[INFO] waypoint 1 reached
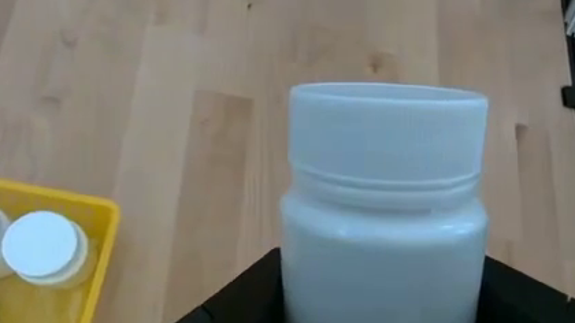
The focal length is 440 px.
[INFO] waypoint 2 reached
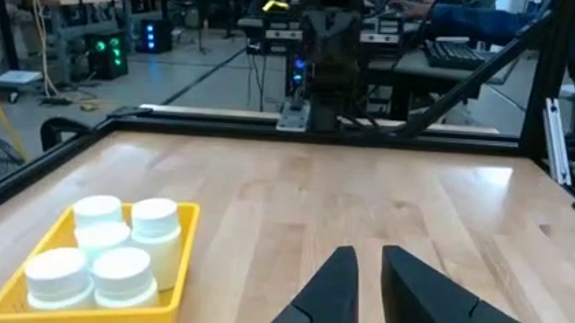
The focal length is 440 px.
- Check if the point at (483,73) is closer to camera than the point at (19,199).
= No.
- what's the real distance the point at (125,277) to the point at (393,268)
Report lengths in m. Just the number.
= 0.246
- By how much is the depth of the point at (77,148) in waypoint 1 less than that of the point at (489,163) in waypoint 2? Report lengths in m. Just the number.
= 0.370
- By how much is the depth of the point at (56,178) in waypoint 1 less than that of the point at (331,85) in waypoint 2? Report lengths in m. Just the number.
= 0.401
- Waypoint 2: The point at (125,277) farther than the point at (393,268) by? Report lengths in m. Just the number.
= 0.204
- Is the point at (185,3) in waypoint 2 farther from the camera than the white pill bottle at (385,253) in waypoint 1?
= Yes.
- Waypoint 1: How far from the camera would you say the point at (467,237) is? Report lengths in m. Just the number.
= 0.073
